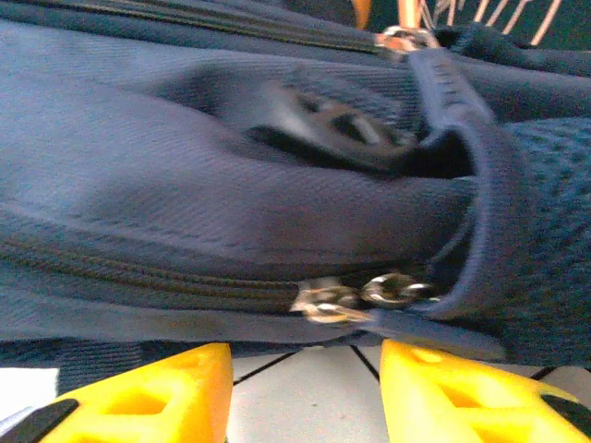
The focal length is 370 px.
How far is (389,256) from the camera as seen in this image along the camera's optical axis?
0.252 ft

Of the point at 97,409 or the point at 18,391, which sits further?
the point at 18,391

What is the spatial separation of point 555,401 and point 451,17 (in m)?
0.54

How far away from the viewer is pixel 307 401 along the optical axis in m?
0.22

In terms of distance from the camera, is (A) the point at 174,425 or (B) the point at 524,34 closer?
(A) the point at 174,425

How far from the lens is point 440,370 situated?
0.234 feet

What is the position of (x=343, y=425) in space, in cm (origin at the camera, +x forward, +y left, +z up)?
(20.7, -2.8, -11.4)

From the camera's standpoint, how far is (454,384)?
0.229 feet

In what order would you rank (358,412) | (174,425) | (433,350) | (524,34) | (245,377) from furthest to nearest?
(524,34), (245,377), (358,412), (433,350), (174,425)

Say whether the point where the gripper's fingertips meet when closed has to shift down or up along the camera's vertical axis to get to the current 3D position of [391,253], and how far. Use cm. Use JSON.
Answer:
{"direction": "up", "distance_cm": 2.9}

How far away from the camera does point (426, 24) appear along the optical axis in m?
0.52

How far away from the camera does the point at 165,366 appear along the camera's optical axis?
0.249ft

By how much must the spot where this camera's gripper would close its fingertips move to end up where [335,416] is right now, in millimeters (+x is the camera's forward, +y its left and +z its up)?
(119, -22, -78)

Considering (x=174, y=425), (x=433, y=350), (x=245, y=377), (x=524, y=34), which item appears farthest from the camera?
(x=524, y=34)

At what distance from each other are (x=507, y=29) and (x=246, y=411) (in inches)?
18.77

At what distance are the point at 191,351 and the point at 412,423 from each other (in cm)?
5.0

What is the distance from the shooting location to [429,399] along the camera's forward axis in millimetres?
62

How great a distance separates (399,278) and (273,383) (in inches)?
7.48

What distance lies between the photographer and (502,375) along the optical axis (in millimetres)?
69

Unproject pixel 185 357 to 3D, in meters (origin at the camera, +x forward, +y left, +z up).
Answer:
(0.082, 0.025, -0.030)

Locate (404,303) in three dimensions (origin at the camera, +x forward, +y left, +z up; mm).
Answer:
(77, -23, -16)

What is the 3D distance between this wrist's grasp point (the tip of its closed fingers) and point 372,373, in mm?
157

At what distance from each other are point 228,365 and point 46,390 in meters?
0.26

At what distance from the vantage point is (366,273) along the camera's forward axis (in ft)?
0.26

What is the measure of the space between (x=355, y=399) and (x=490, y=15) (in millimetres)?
455

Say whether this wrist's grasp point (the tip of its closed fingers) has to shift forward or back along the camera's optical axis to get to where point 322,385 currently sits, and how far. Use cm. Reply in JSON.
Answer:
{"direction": "forward", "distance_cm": 13.8}
